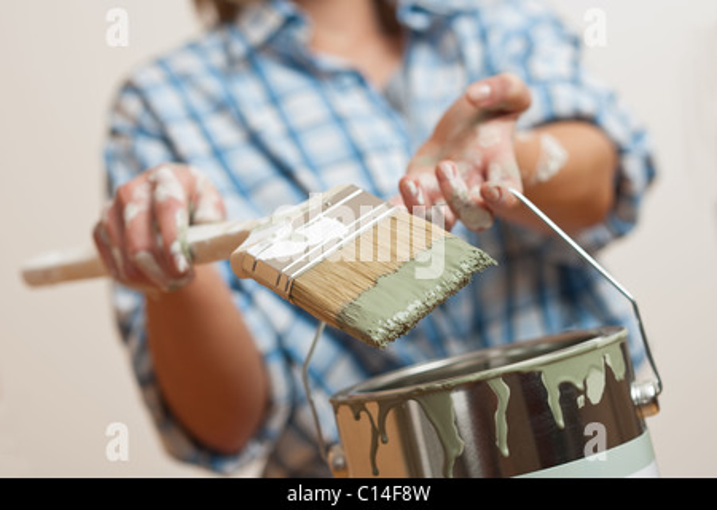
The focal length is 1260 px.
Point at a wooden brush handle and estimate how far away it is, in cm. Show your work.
Pixel: (94, 266)
Endpoints: (23, 274), (257, 223)
Span in pixels = √((257 - 23)² + (274 - 223)²) = 239 px
Actual span ≈ 15.6 cm
Distance from the camera = focal length × actual span / span in pixels = 1260 × 15.6 / 239 = 82.2 cm
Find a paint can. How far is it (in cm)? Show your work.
Pixel: (505, 407)
Endpoints: (317, 435), (662, 384)
Span in pixels = √((662 - 317)² + (435 - 384)²) = 349 px
Actual span ≈ 17.5 cm
Distance from the camera = focal length × actual span / span in pixels = 1260 × 17.5 / 349 = 63.2 cm
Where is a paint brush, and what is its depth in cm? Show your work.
Pixel: (325, 262)
Endpoints: (29, 262), (488, 265)
Span in pixels = √((488 - 29)² + (265 - 262)²) = 459 px
Actual span ≈ 23.9 cm
Distance from the camera = focal length × actual span / span in pixels = 1260 × 23.9 / 459 = 65.6 cm
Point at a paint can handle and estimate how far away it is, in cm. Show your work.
Pixel: (639, 389)
Endpoints: (512, 188), (658, 408)
Span in pixels = √((658 - 512)² + (408 - 188)²) = 264 px
Actual span ≈ 13.9 cm
Distance from the camera = focal length × actual span / span in pixels = 1260 × 13.9 / 264 = 66.3 cm
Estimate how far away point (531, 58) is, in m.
1.09
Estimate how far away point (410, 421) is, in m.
0.64
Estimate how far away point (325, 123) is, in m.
1.09
